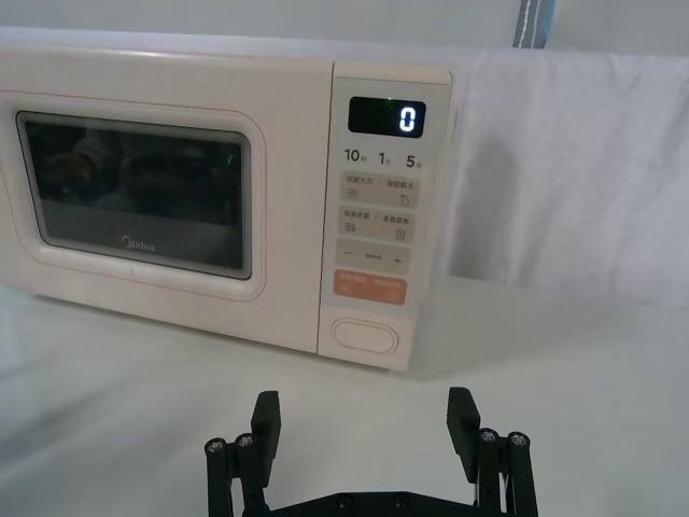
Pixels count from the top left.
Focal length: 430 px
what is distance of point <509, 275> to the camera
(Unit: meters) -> 0.653
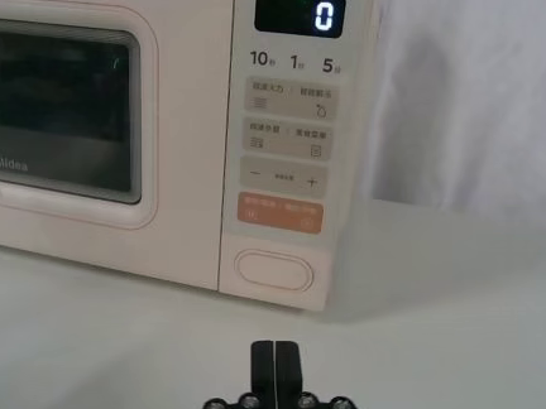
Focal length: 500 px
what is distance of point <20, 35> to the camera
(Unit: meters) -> 0.330
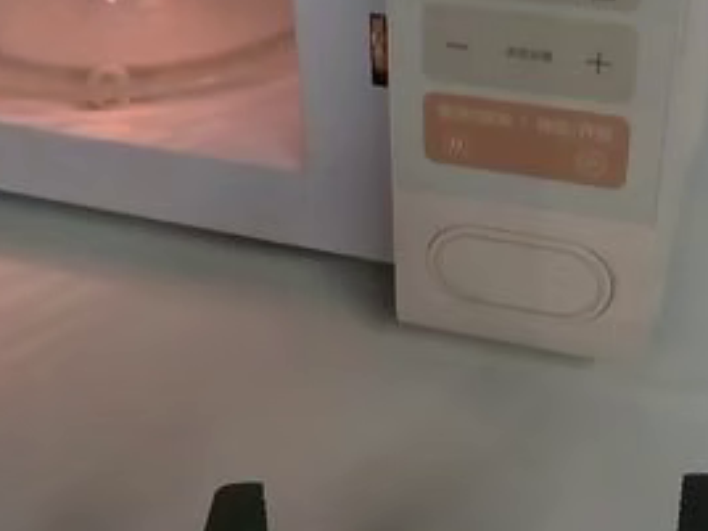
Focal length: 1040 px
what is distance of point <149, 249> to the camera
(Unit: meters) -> 0.405
